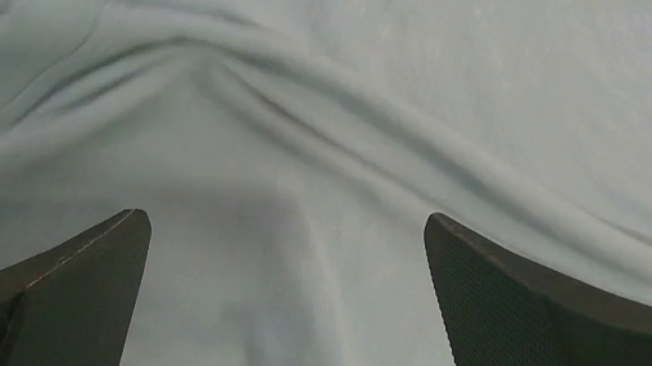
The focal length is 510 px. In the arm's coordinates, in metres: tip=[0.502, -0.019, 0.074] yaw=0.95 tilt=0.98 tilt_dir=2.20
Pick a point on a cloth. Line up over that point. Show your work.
Cloth: pixel (293, 54)
Going straight down, the gripper lands at: (223, 212)
Offset right in the picture ~ 0.029 m
Offset up in the picture ~ 0.065 m
Picture right, in the arm's axes = (cos(yaw), sin(yaw)) = (cos(0.95), sin(0.95)) = (0.582, 0.813)
Picture up, in the arm's axes = (-sin(yaw), cos(yaw)) = (-0.813, 0.582)
Move = offset right * picture right + offset up * picture up = 0.029 * (0.582, 0.813) + 0.065 * (-0.813, 0.582) = (-0.036, 0.061) m
New position = tip + move = (0.502, -0.019) + (-0.036, 0.061) = (0.466, 0.042) m
Distance to move = sqrt((-0.036)**2 + 0.061**2) = 0.071 m
Lined up to begin with (within 0.02 m)? 0.071 >= 0.02, so no
